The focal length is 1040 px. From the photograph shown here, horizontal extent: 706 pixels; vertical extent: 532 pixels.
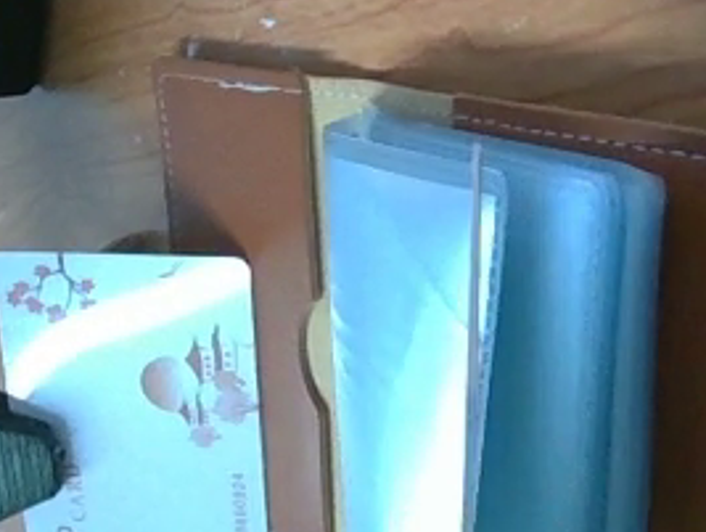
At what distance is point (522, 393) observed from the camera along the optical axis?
123 millimetres

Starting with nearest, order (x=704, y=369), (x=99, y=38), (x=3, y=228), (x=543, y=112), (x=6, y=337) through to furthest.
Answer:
1. (x=704, y=369)
2. (x=543, y=112)
3. (x=6, y=337)
4. (x=99, y=38)
5. (x=3, y=228)

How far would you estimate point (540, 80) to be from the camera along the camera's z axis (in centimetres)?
14.3

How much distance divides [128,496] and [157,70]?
93 millimetres

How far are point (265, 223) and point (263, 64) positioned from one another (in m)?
0.030

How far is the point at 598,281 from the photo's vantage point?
11.4 centimetres

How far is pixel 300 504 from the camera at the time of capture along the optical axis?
8.41 inches

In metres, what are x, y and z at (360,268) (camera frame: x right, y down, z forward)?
(0.001, 0.000, 0.140)

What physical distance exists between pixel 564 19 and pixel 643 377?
49 mm

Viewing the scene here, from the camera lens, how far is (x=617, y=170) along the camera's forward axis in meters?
0.117

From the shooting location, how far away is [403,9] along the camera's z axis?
0.164 metres

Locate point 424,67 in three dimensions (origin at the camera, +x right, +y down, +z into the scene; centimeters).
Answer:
(1.1, -3.1, 16.3)

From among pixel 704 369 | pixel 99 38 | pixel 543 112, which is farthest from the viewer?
pixel 99 38

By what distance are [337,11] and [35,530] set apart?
0.439ft

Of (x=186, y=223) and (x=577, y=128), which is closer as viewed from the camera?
(x=577, y=128)

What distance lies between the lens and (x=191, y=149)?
22.1cm

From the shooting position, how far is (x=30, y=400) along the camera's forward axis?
22.7 centimetres

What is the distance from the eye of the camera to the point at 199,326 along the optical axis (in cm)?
21.6

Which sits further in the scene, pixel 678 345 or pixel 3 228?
pixel 3 228

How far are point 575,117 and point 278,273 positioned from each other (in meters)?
0.082

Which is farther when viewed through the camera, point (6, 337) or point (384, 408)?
point (6, 337)

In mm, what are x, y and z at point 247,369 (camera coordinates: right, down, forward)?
(-21, 21, 217)

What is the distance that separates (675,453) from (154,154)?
16.0 cm
